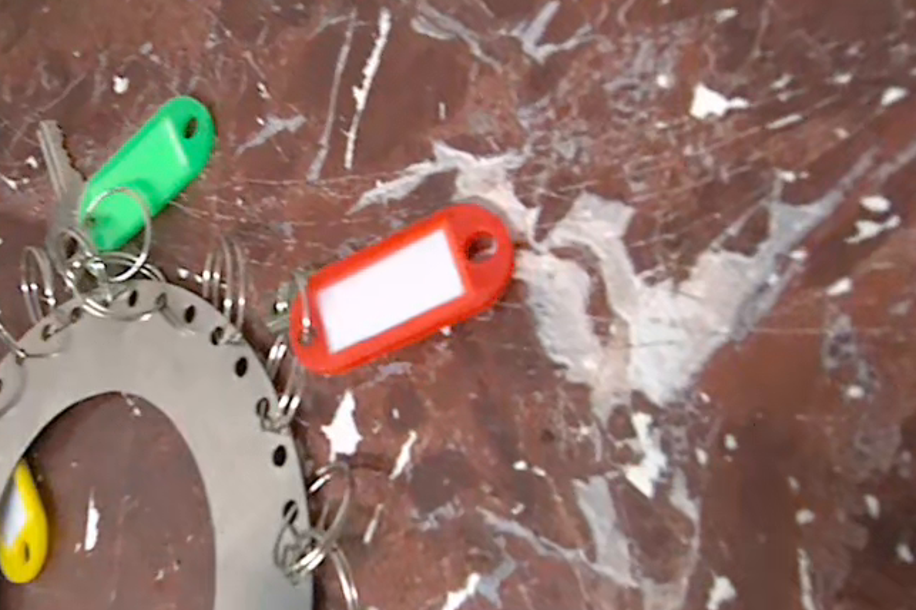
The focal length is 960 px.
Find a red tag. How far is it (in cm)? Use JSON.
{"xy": [402, 291], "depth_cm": 18.9}
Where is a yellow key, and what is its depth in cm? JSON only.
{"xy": [22, 510], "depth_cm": 25.7}
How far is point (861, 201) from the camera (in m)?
0.150
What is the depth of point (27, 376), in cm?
26.4
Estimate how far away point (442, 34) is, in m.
0.208
